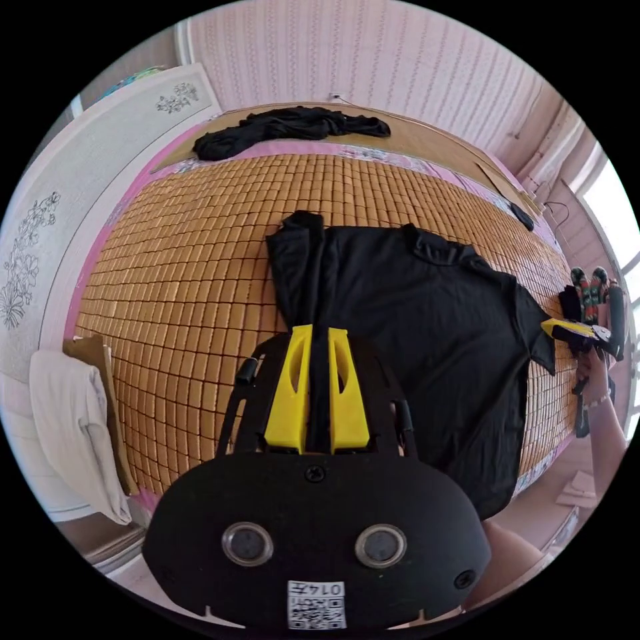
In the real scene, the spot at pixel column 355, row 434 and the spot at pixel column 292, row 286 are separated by 26.7 centimeters, point to point.
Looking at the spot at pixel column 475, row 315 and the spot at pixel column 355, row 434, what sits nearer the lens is the spot at pixel column 355, row 434.
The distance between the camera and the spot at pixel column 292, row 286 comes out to 30.0 centimeters.
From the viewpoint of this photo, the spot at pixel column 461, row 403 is 26.2 centimeters away.
